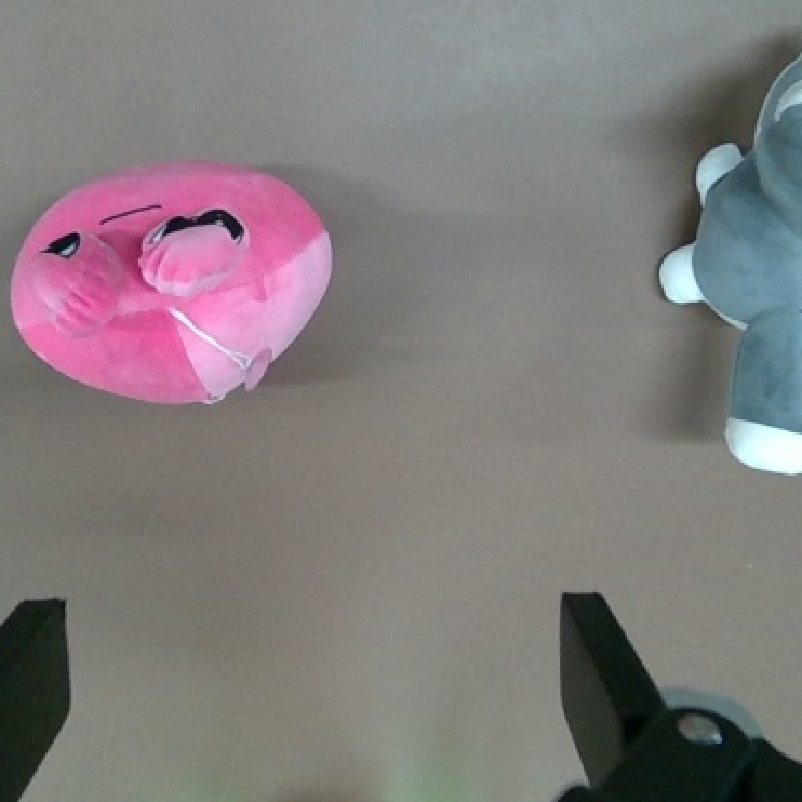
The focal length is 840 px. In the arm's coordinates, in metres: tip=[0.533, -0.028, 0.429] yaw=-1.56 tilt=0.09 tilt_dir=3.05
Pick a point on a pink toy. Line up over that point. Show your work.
Pink toy: at (165, 279)
Going straight down, the gripper lands at: (354, 266)
Error right in the picture ~ -0.085 m
Error up in the picture ~ 0.025 m
Picture right, in the arm's axes = (cos(yaw), sin(yaw)) = (cos(-1.56), sin(-1.56)) = (0.011, -1.000)
Picture up, in the arm's axes = (-sin(yaw), cos(yaw)) = (1.000, 0.011)
Move = error right * picture right + error up * picture up = -0.085 * (0.011, -1.000) + 0.025 * (1.000, 0.011) = (0.024, 0.085) m
New position = tip + move = (0.533, -0.028) + (0.024, 0.085) = (0.557, 0.057) m
Length of the move = sqrt(0.024**2 + 0.085**2) = 0.088 m
Already lined up (within 0.02 m)? 0.088 >= 0.02, so no
